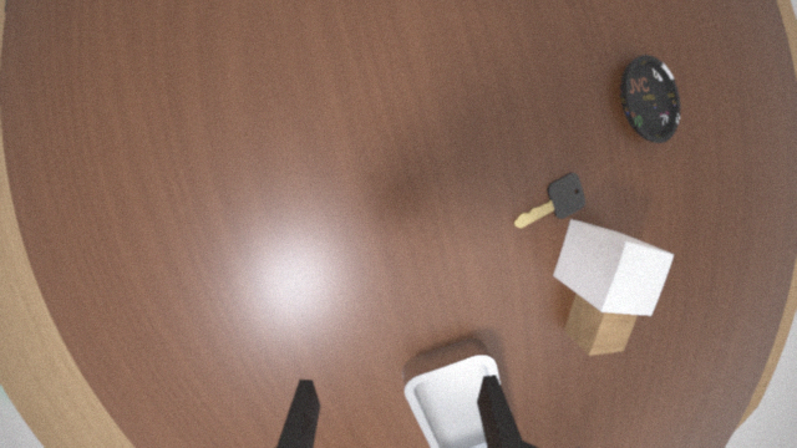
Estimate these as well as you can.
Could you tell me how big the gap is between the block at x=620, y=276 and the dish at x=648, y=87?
about 3.1 inches
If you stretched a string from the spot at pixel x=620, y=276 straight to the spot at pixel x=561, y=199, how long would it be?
about 2.8 inches
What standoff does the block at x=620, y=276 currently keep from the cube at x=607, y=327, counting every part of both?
about 0.2 inches
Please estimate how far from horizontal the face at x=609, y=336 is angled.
about 0°
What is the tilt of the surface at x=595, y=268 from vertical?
about 0°
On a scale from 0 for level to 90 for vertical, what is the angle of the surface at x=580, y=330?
about 90°
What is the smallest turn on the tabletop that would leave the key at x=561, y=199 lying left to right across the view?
about 26°
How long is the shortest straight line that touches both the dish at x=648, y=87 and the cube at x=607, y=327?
about 5.0 inches
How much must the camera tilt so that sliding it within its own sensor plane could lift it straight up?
about 77°
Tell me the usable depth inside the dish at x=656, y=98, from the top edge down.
about 0.3 inches
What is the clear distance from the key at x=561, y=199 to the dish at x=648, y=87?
about 2.6 inches
